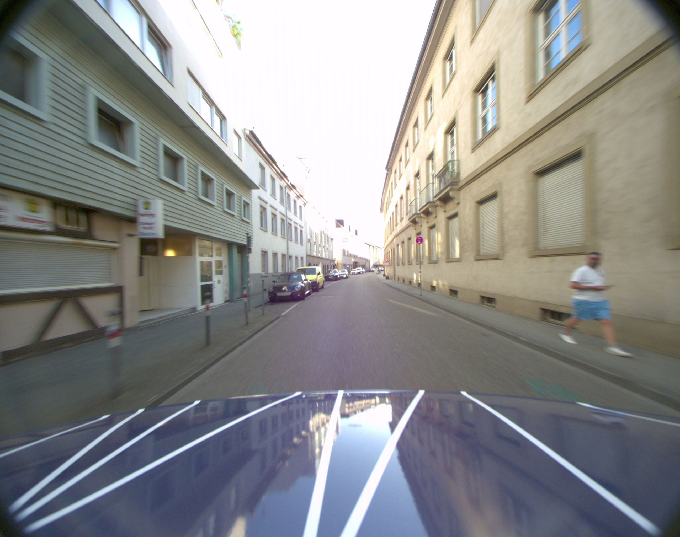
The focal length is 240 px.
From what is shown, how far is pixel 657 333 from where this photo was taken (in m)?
3.76

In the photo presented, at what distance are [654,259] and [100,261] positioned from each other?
10780mm

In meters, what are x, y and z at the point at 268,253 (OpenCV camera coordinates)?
(-5.27, -1.28, 17.22)

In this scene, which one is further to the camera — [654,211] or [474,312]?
[474,312]

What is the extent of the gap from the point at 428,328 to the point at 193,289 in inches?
352

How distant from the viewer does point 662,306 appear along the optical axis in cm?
370

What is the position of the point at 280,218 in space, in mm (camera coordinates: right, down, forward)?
(-5097, -4437, 20145)

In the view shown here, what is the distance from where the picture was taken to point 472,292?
9.40 meters

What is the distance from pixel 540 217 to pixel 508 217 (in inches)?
41.3

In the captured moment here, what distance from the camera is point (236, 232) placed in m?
11.9

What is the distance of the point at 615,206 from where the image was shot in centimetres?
431

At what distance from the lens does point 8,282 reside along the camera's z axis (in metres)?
4.07

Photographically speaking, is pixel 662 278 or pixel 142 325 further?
pixel 142 325

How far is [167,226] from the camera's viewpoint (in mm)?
7295

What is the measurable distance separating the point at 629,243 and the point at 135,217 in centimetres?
1037

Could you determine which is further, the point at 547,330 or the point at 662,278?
the point at 547,330

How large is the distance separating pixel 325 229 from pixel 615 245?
1558 inches

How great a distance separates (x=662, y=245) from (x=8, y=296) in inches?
420

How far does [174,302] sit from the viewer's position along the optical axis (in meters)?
9.09

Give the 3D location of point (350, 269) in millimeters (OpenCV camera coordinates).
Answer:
(2758, -562, 73895)

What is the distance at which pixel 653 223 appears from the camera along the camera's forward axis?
12.4 feet

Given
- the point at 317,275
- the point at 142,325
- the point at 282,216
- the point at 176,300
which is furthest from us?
the point at 282,216

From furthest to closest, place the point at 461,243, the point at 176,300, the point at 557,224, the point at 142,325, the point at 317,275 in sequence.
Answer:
the point at 317,275 > the point at 461,243 > the point at 176,300 > the point at 142,325 > the point at 557,224
